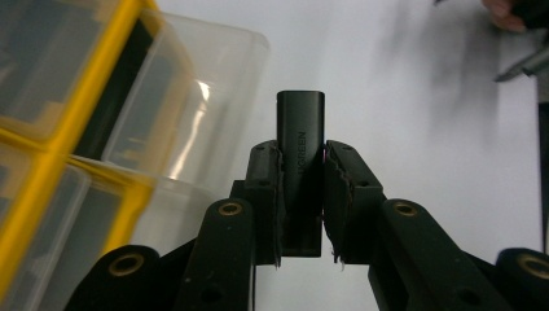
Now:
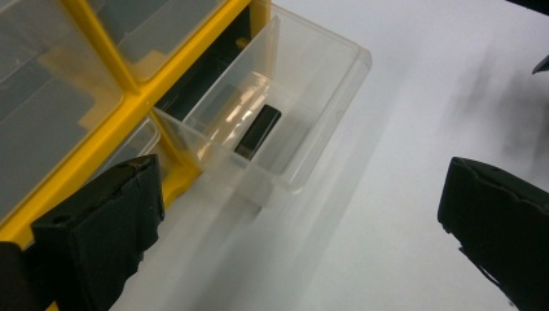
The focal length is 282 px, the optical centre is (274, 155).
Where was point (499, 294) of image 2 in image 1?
[444, 215]
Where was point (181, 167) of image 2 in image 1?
[132, 189]
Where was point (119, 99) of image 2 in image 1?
[29, 161]
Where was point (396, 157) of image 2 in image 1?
[334, 117]
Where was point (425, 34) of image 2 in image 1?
out of view
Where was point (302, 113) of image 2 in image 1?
[236, 100]
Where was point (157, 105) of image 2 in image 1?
[79, 147]
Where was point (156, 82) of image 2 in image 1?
[61, 133]
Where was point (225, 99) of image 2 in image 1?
[149, 115]
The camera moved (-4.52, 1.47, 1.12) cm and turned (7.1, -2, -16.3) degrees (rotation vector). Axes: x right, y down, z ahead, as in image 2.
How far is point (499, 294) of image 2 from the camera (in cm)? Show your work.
In image 1: (444, 215)
Lens distortion: small
Corrected for the turn = (444, 215) rotated by (-7.1, 2, 16.3) degrees = (435, 305)
Shift in x = 435 - 499 = -64 px
Pixels from centre = 435 - 274 = 161 px
Depth = (focal length · move right - pixels from centre · move ahead) / shift = (282 · (-4.52) - 161 · 1.12) / (-64) = (-1274.64 - 180.32) / (-64) = -1454.96 / (-64) = 22.7 cm
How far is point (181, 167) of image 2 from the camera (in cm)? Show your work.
In image 1: (132, 189)
Lens distortion: small
Corrected for the turn = (132, 189) rotated by (-7.1, 2, 16.3) degrees = (133, 184)
Shift in x = 133 - 181 = -48 px
Pixels from centre = 133 - 274 = -141 px
Depth = (focal length · move right - pixels from centre · move ahead) / shift = (282 · (-4.52) - (-141) · 1.12) / (-48) = (-1274.64 - (-157.92)) / (-48) = -1116.72 / (-48) = 23.3 cm
